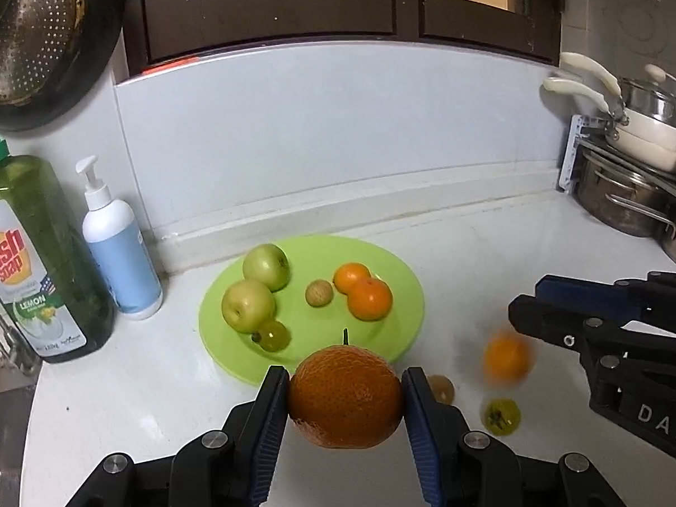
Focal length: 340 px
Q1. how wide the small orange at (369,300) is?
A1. 4.1 cm

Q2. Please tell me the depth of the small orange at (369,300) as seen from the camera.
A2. 30.8 cm

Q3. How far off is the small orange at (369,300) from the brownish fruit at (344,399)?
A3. 20.9 cm

